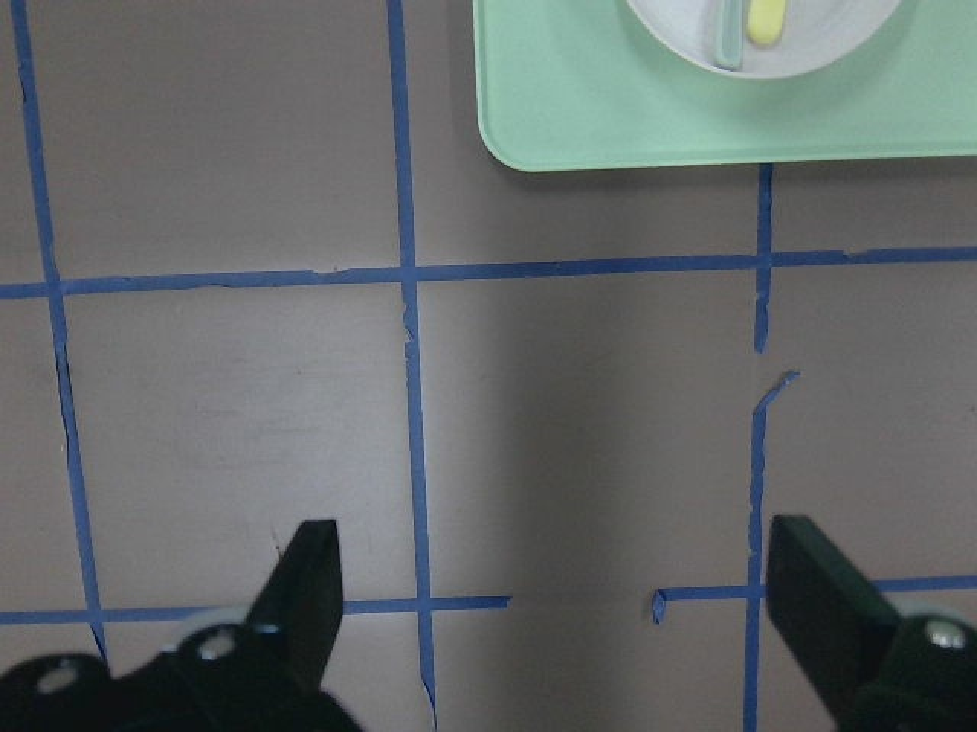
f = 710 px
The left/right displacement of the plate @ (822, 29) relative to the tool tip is 19 centimetres right.
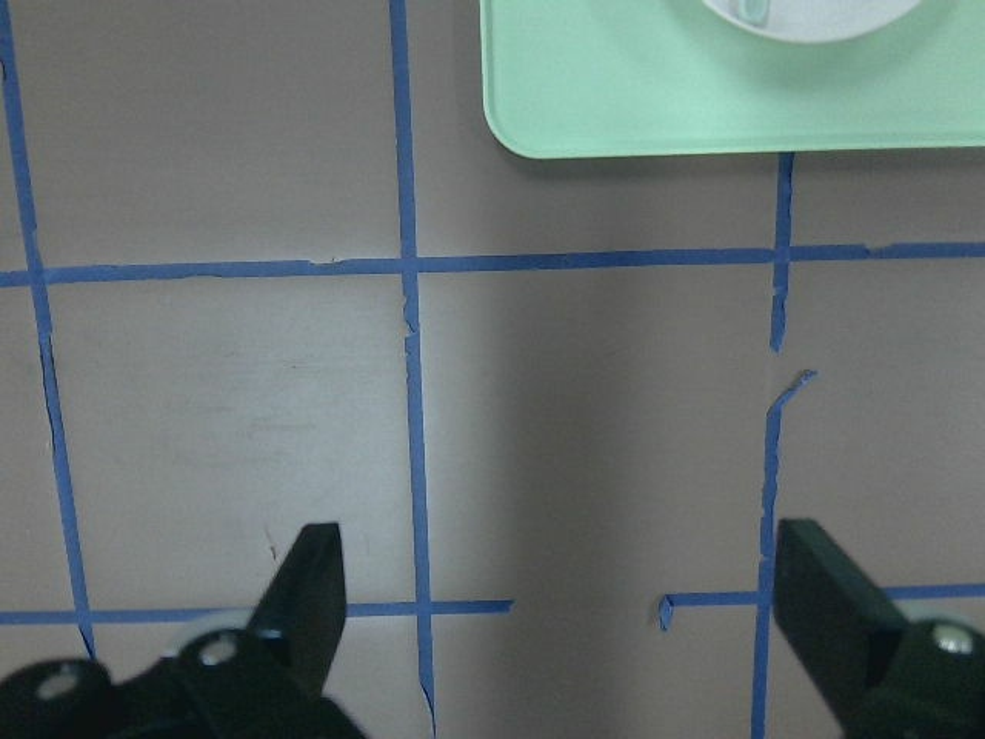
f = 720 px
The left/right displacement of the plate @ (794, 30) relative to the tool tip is 16 centimetres right.
